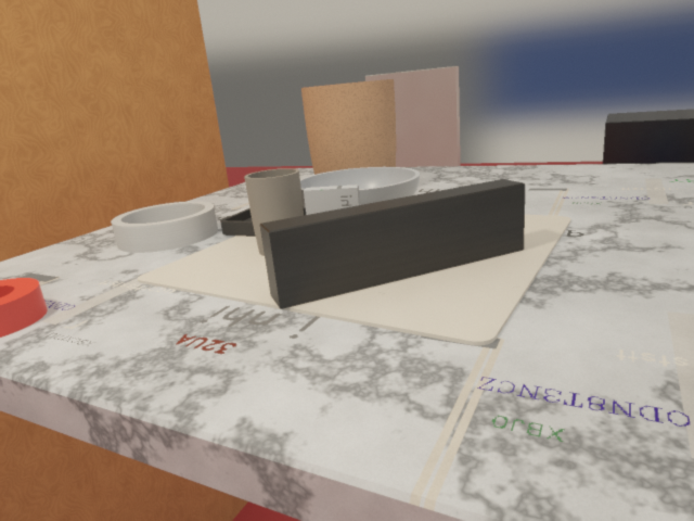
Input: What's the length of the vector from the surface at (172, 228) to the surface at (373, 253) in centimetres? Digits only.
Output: 21.5
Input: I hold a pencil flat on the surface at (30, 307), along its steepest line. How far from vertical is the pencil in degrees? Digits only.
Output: 0
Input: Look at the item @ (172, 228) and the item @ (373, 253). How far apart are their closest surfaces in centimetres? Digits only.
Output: 17.0
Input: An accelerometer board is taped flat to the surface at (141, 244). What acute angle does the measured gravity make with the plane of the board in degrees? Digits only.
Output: 0
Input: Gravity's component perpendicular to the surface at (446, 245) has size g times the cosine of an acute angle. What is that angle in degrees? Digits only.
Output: 90
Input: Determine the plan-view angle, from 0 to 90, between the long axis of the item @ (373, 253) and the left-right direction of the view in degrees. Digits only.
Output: 22
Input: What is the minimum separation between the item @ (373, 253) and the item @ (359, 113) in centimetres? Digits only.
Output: 19.7
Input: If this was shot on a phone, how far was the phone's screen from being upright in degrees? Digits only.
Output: 19
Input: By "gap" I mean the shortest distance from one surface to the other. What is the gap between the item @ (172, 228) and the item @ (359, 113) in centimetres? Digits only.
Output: 12.1
